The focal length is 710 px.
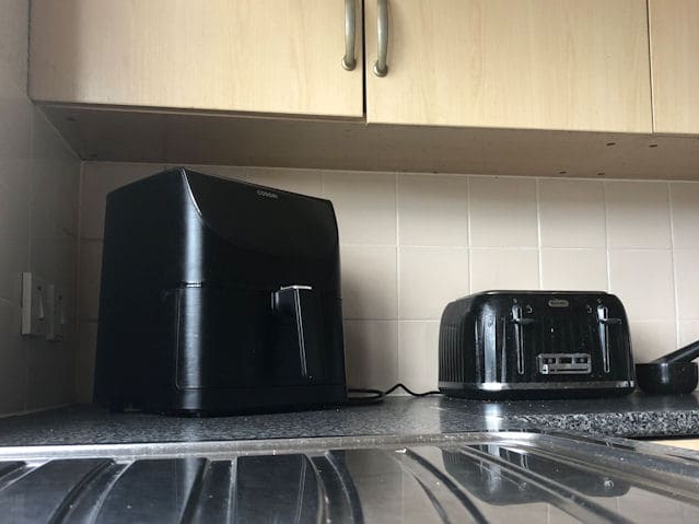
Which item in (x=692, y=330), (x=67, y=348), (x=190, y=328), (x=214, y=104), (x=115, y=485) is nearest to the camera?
(x=115, y=485)

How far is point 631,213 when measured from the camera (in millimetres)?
1429

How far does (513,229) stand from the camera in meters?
1.39

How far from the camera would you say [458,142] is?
3.85 ft

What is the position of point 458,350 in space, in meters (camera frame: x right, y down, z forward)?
(0.17, 0.14, 1.12)

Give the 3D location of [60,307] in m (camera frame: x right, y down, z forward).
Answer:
(-0.45, 0.07, 1.13)

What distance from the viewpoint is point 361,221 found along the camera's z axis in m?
1.33

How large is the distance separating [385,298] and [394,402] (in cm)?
23

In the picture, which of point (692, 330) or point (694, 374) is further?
point (692, 330)

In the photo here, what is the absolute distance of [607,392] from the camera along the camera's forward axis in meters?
1.07

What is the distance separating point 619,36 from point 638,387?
0.58 metres

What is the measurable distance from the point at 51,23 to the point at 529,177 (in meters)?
0.89

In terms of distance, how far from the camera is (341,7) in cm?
104

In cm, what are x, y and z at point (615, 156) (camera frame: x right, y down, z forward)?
(48, -19, 127)

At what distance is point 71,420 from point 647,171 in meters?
1.11

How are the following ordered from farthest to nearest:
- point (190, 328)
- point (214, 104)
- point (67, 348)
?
point (67, 348) > point (214, 104) > point (190, 328)

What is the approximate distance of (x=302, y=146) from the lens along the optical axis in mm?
1192

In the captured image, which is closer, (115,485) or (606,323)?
(115,485)

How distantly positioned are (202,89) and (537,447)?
2.22ft

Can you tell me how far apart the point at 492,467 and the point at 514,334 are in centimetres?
55

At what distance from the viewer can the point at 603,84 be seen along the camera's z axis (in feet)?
3.64

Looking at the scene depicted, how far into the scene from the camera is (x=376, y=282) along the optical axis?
4.35 ft

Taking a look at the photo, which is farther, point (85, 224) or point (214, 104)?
point (85, 224)
